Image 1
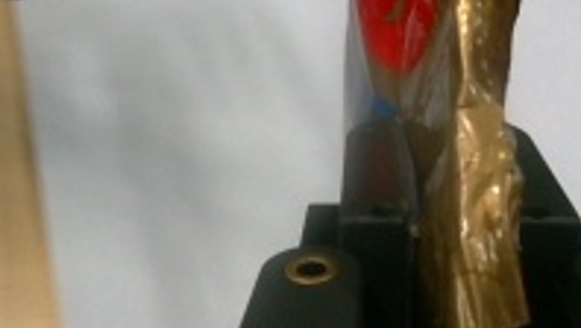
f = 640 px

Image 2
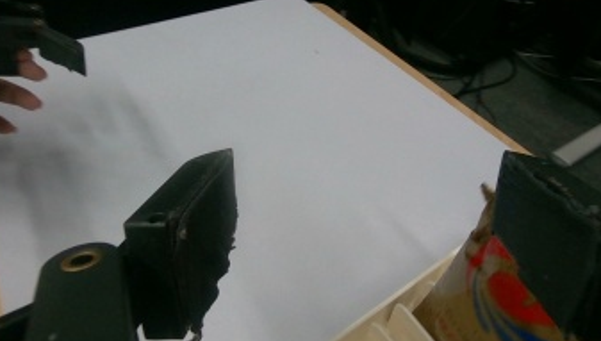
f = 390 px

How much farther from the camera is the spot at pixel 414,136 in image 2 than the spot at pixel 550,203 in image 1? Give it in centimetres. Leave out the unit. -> 38
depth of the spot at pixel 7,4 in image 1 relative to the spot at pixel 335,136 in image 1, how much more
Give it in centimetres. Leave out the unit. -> 10
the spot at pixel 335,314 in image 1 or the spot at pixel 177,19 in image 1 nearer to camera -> spot at pixel 335,314 in image 1
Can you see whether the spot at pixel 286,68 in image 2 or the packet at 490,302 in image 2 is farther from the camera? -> spot at pixel 286,68 in image 2
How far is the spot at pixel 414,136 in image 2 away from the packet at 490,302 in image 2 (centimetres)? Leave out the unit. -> 30
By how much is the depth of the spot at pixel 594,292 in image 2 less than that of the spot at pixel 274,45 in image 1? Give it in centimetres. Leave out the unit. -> 45
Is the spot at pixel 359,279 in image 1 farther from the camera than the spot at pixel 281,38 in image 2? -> no
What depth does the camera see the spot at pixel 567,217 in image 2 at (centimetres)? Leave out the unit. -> 7
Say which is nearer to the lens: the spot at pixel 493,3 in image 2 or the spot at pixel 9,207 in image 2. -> spot at pixel 9,207 in image 2
